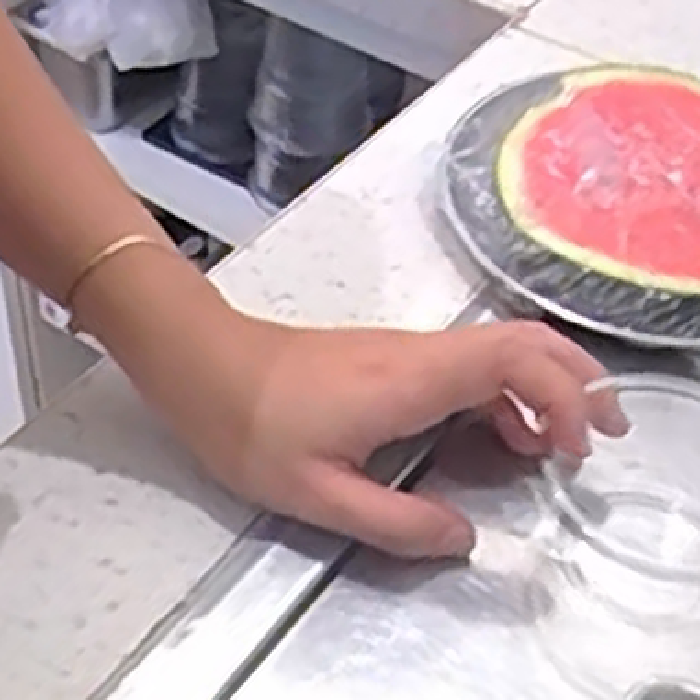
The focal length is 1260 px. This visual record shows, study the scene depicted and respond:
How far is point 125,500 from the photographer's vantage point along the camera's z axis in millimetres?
411

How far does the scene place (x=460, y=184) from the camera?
499 mm

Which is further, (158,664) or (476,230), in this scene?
(476,230)

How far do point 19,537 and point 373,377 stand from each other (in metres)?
0.12

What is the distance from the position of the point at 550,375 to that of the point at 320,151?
58.3 cm

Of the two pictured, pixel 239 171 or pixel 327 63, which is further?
pixel 239 171

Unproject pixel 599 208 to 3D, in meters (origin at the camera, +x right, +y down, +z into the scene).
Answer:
(0.096, -0.054, 0.481)

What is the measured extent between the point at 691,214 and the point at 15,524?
0.27m

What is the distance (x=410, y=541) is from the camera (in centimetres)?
38.4

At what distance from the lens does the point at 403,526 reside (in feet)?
1.26

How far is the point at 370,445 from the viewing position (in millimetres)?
390

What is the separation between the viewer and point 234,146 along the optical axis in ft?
3.18

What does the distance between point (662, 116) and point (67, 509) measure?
0.942 ft

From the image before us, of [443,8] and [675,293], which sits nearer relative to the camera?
[675,293]

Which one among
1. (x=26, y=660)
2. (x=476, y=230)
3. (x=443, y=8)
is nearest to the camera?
(x=26, y=660)

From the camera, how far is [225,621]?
388 millimetres

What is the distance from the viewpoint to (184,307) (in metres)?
0.40

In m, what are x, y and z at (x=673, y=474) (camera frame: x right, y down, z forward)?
(0.106, 0.040, 0.422)

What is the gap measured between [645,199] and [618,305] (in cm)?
6.0

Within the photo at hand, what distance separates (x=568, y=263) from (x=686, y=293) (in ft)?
0.14

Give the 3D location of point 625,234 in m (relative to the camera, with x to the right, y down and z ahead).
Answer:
(0.104, -0.044, 0.473)

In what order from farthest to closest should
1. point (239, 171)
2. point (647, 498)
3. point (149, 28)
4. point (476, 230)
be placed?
point (239, 171)
point (149, 28)
point (476, 230)
point (647, 498)

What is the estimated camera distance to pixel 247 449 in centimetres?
39.1
